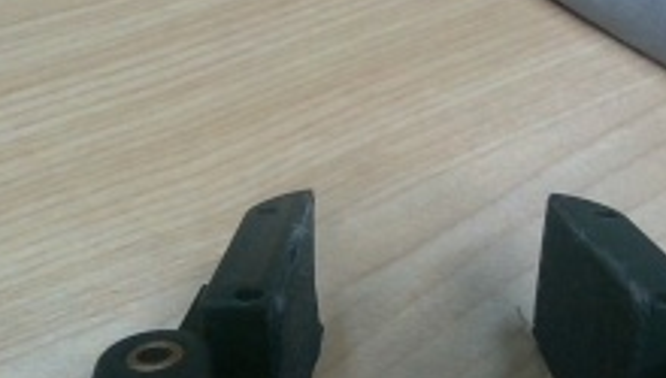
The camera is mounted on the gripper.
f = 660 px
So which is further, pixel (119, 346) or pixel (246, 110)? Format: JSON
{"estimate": "pixel (246, 110)"}
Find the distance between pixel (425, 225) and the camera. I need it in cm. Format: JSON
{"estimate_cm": 12.3}
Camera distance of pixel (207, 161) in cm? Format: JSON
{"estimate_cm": 13.4}
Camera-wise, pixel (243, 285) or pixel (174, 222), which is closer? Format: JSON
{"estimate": "pixel (243, 285)"}
